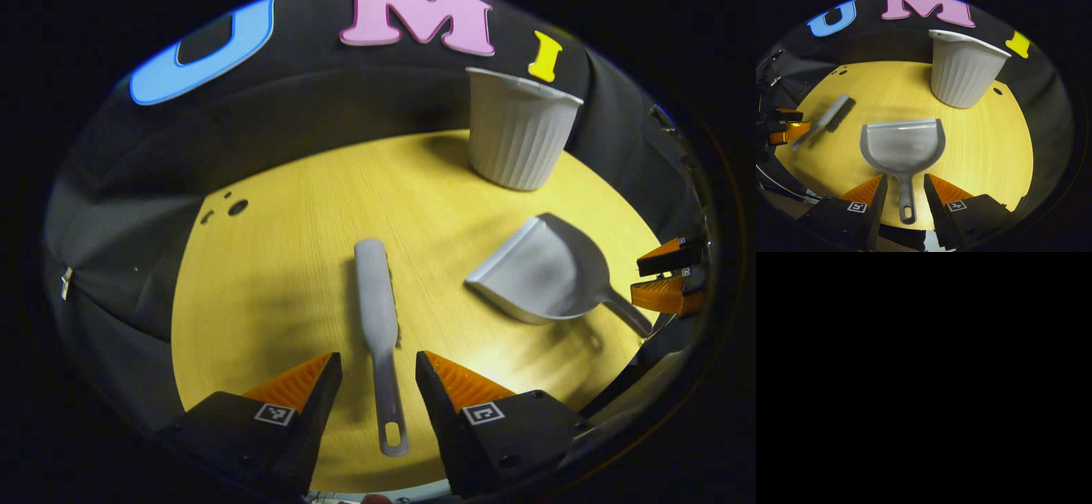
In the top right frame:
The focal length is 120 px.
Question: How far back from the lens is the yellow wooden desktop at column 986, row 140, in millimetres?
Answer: 289

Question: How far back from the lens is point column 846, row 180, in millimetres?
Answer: 196

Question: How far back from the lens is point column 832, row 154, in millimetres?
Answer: 224

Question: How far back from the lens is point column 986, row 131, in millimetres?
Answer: 305

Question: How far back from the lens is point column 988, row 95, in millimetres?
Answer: 404

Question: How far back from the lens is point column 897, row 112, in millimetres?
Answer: 315

